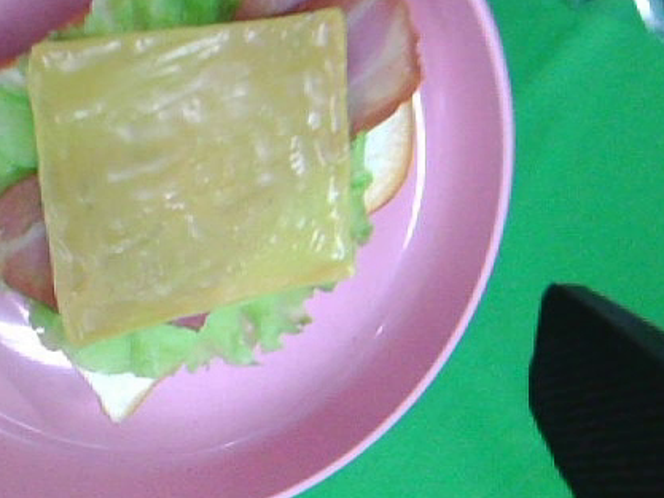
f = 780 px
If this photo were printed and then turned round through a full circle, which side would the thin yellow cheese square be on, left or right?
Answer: left
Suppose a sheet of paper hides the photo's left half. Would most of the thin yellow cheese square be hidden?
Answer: yes
